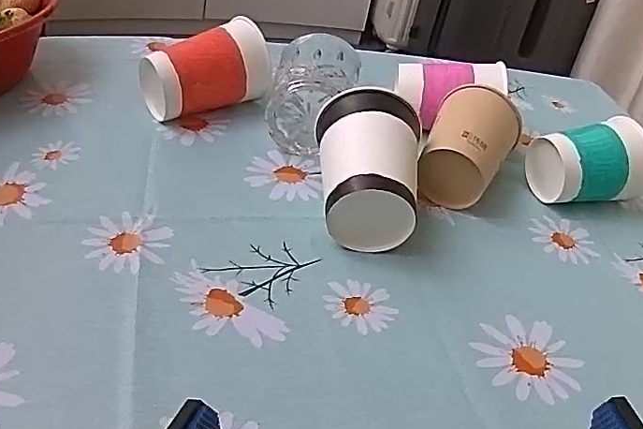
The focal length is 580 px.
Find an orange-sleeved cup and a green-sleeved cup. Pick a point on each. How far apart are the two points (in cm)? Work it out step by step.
Orange-sleeved cup: pixel (206, 79), depth: about 40.3 cm
Green-sleeved cup: pixel (590, 161), depth: about 42.8 cm
Gap in the image plane: about 29.8 cm
Depth gap = 42.8 - 40.3 = 2.5 cm
Distance = sqrt(gap in the image plane^2 + depth gap^2) = sqrt(29.8^2 + 2.5^2) = 29.9 cm
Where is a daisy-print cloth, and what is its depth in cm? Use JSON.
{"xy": [33, 306], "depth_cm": 25.9}
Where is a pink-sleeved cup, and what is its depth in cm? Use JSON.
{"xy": [449, 83], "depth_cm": 45.5}
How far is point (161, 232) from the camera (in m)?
0.328
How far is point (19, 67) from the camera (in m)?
0.391
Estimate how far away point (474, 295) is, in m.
0.355
